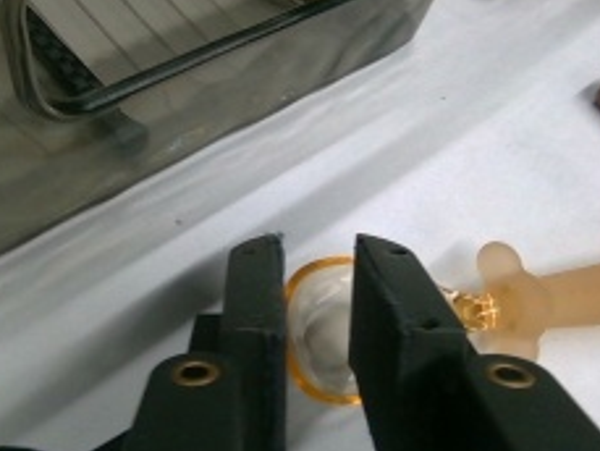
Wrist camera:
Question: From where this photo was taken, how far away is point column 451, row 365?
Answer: Around 71 mm.

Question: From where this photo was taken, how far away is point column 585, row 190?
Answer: Around 158 mm.

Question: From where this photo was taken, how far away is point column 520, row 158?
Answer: Around 158 mm.

